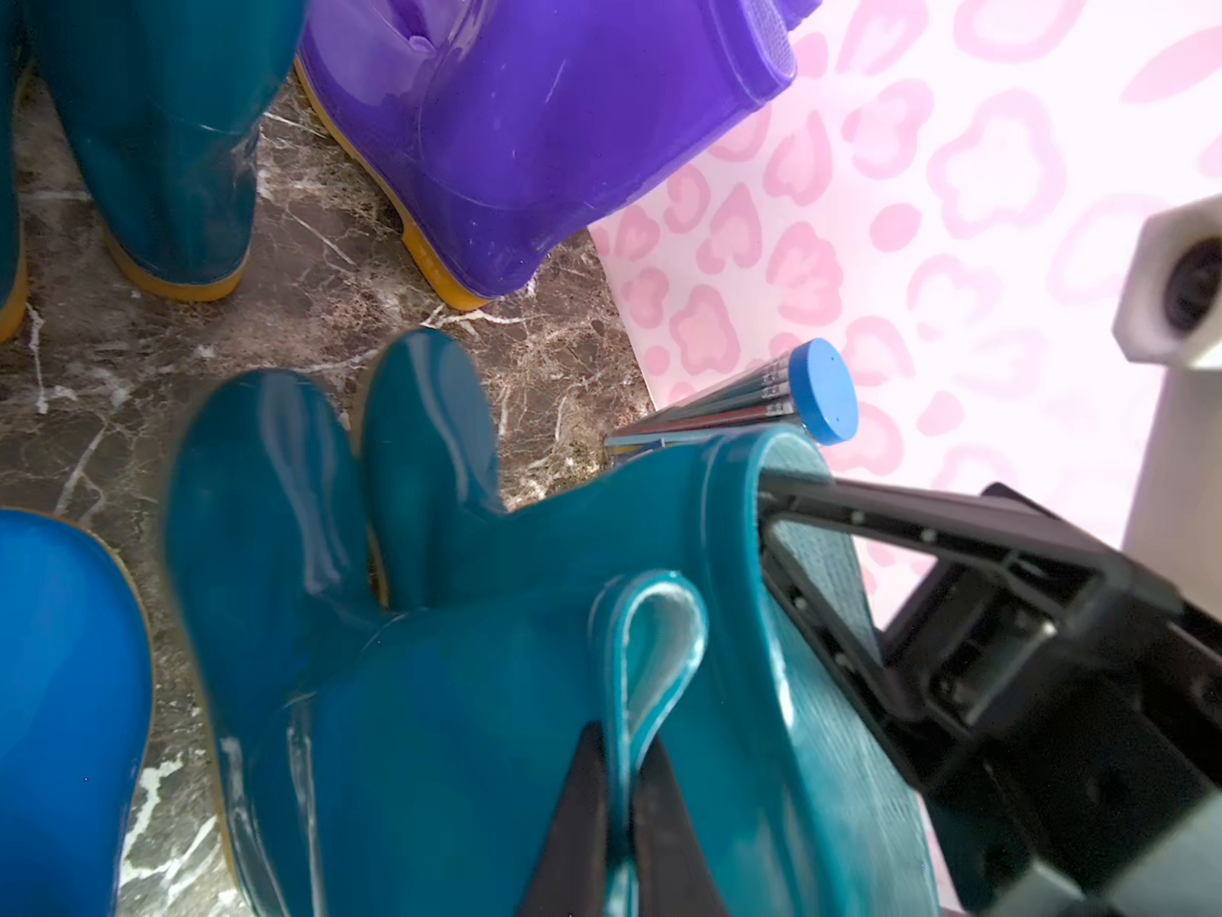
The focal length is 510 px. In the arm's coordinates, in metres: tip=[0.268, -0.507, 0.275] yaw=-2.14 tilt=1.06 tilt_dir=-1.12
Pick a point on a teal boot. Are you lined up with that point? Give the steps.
Teal boot: pixel (163, 74)
Spot straight below the gripper: (279, 698)
Error right in the picture ≈ -0.102 m
Error up in the picture ≈ 0.170 m
Picture right, in the arm's axes = (cos(yaw), sin(yaw)) = (cos(-2.14), sin(-2.14)) = (-0.539, -0.842)
Picture up, in the arm's axes = (-sin(yaw), cos(yaw)) = (0.842, -0.539)
Move = error right · picture right + error up · picture up = -0.102 · (-0.539, -0.842) + 0.170 · (0.842, -0.539) = (0.198, -0.006) m
Goal = tip + move = (0.268, -0.507) + (0.198, -0.006) = (0.466, -0.513) m
Distance to move = √(0.198² + (-0.006)²) = 0.198 m
Lined up (within 0.02 m)? 0.198 ≥ 0.02, so no
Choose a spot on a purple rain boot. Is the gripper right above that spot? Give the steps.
Purple rain boot: pixel (515, 112)
Spot straight below the gripper: (279, 698)
Error right in the picture ≈ 0.023 m
Error up in the picture ≈ 0.283 m
Picture right, in the arm's axes = (cos(yaw), sin(yaw)) = (cos(-2.14), sin(-2.14)) = (-0.539, -0.842)
Picture up, in the arm's axes = (-sin(yaw), cos(yaw)) = (0.842, -0.539)
Move = error right · picture right + error up · picture up = 0.023 · (-0.539, -0.842) + 0.283 · (0.842, -0.539) = (0.226, -0.172) m
Goal = tip + move = (0.268, -0.507) + (0.226, -0.172) = (0.494, -0.679) m
Distance to move = √(0.226² + (-0.172)²) = 0.284 m
Lined up (within 0.02 m)? 0.284 ≥ 0.02, so no
